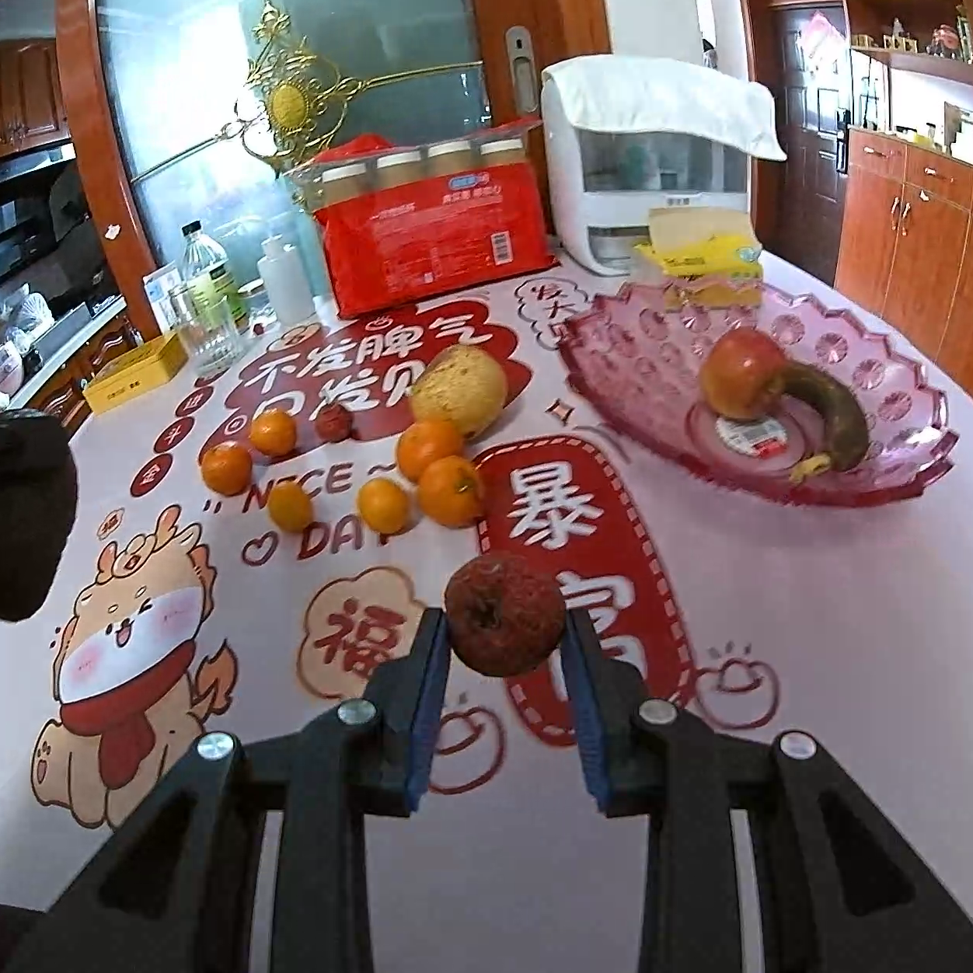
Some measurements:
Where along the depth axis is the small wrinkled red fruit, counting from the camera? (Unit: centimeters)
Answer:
About 10.9 centimetres
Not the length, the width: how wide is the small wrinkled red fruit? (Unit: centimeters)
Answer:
About 2.9 centimetres
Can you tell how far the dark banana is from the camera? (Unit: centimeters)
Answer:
About 25.1 centimetres
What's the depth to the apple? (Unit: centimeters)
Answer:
About 28.3 centimetres
